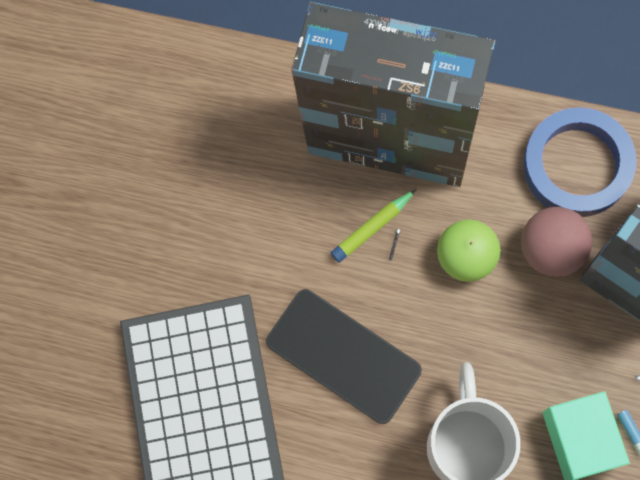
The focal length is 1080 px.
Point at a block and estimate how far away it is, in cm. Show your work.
Pixel: (585, 436)
Edge pixels: (573, 400), (597, 472)
Size in the image = √((597 − 573)² + (472 − 400)²) = 76 px
Physical size ≈ 6.6 cm
Depth = focal length × physical size / size in the image = 1080 × 6.6 / 76 = 93.8 cm
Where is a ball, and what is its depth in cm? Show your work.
Pixel: (556, 241)
Edge pixels: (532, 216), (580, 265)
Size in the image = √((580 − 532)² + (265 − 216)²) = 69 px
Physical size ≈ 6.4 cm
Depth = focal length × physical size / size in the image = 1080 × 6.4 / 69 = 100.2 cm
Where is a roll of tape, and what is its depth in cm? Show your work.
Pixel: (592, 126)
Edge pixels: (527, 147), (633, 175)
Size in the image = √((633 − 527)² + (175 − 147)²) = 110 px
Physical size ≈ 10.6 cm
Depth = focal length × physical size / size in the image = 1080 × 10.6 / 110 = 104.1 cm
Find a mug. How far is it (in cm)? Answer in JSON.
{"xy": [473, 437], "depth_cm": 102.2}
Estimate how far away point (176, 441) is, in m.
1.02
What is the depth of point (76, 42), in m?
1.15
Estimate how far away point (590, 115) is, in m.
1.07
